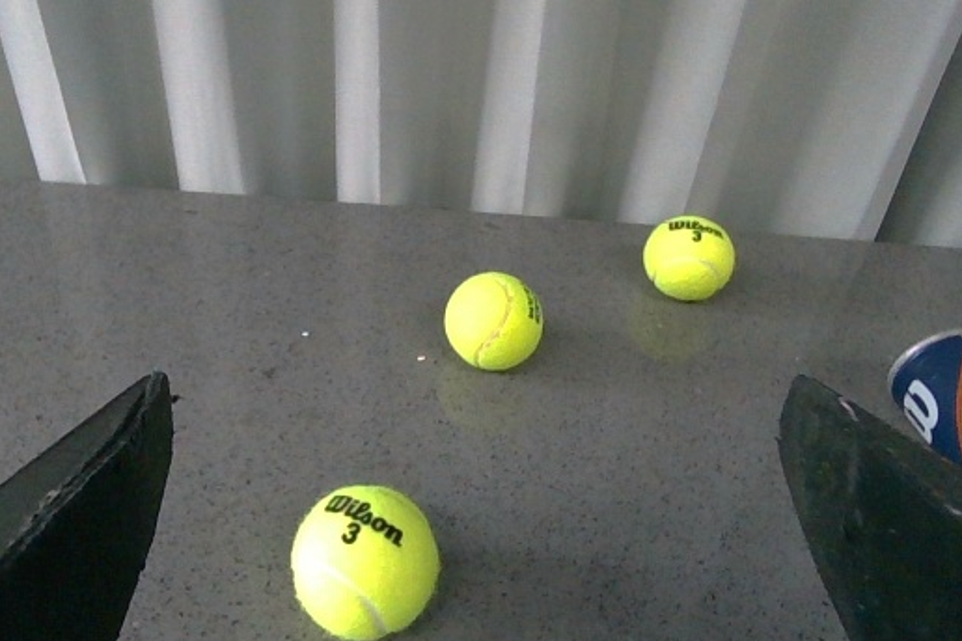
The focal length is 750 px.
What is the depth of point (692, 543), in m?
0.41
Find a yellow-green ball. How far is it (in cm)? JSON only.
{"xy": [690, 248], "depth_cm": 58.2}
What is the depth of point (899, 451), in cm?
8.2
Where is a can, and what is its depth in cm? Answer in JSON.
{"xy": [944, 379], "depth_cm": 41.2}
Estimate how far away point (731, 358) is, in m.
0.55
